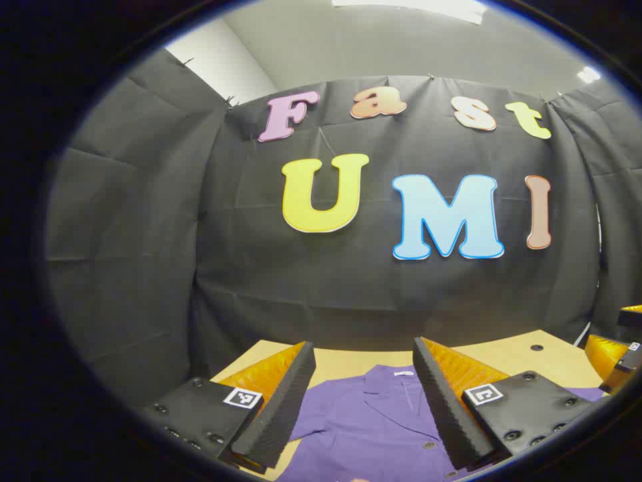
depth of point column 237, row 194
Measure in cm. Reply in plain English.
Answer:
It's about 39.6 cm away.
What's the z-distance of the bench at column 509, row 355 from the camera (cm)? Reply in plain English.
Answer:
It's about 16.5 cm away.
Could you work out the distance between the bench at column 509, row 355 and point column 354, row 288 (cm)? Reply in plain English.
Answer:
They're about 26.4 cm apart.
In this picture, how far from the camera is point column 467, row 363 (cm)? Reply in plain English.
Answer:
It's about 7.7 cm away.
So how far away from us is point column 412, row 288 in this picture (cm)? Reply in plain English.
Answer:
Point column 412, row 288 sits about 26.7 cm away.
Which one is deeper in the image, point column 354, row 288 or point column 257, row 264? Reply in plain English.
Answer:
Point column 257, row 264 is more distant.
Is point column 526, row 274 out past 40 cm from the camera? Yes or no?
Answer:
no
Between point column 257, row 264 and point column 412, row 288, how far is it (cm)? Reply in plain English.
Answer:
That's roughly 25.4 cm.
